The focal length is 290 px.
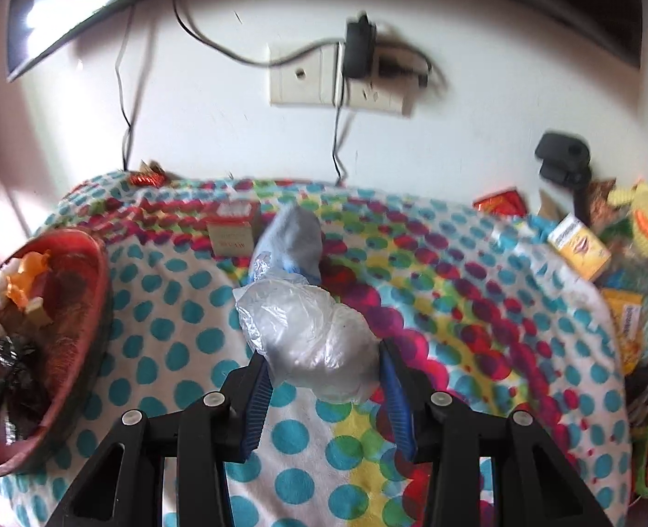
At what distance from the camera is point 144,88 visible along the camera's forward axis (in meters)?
0.318

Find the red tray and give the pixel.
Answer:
(96, 292)

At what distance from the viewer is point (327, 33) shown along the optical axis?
0.852 feet

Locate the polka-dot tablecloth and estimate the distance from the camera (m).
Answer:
(166, 329), 0.218 m

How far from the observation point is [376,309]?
0.804ft

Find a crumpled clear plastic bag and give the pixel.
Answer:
(309,337)

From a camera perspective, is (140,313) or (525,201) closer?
(140,313)

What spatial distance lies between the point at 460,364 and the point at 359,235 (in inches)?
7.12

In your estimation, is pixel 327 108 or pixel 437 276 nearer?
pixel 437 276

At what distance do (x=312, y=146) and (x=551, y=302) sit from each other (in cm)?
36.9

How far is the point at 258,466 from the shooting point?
14.6 cm

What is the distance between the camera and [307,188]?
15.41 inches

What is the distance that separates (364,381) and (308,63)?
1.131ft

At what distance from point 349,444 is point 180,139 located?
0.455 m

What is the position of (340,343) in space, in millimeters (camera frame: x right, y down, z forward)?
(6, 31, 108)

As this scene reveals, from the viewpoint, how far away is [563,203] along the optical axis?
343 millimetres

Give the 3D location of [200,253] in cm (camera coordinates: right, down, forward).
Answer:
(-13.5, -1.2, 29.1)

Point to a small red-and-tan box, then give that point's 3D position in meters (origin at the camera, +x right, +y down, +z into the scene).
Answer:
(233,229), at (-0.087, -0.032, 0.263)

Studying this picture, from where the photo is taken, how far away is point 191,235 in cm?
31.5

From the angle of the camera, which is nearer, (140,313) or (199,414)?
(199,414)

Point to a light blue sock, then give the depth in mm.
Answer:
(293, 241), 247 mm

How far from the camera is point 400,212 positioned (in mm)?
361
